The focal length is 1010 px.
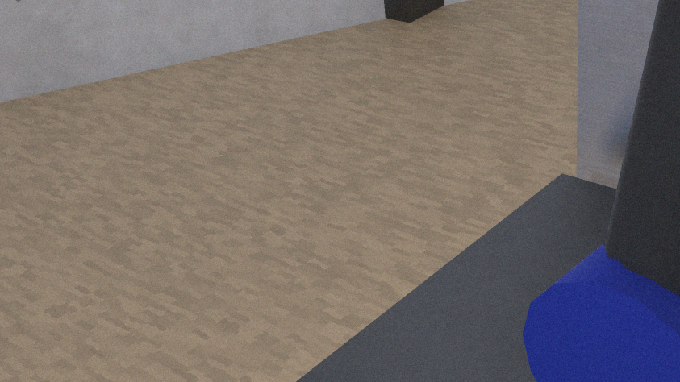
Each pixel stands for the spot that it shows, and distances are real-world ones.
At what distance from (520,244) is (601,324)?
34.8cm

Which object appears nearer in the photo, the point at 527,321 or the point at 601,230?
the point at 527,321

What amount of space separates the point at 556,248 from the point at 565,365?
0.314m

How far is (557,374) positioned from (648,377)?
0.057m

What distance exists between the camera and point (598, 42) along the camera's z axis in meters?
0.897

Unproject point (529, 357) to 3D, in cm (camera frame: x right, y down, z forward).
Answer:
(10.1, 8.9, 53.7)

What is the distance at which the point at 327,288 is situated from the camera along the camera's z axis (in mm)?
2243

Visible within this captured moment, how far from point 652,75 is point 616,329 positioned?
0.125m

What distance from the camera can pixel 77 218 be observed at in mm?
2641

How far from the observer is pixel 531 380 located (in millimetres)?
688

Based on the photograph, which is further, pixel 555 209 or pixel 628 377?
pixel 555 209

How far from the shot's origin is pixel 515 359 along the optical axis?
27.93 inches

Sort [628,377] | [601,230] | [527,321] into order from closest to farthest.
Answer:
[628,377]
[527,321]
[601,230]

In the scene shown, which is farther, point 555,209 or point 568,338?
point 555,209

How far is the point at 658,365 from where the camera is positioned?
473 millimetres

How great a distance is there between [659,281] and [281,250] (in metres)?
1.953

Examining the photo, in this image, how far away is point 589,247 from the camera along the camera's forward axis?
82.0 cm

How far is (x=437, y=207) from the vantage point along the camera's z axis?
2498 millimetres

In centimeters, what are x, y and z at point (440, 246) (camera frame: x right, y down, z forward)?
(23.5, 12.9, 234.5)

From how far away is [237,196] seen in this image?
2656 mm

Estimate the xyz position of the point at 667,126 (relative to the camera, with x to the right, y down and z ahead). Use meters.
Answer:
(0.142, -0.028, 0.436)

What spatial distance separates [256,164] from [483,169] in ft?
2.073

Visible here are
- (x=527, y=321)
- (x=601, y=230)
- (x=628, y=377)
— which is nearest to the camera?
(x=628, y=377)
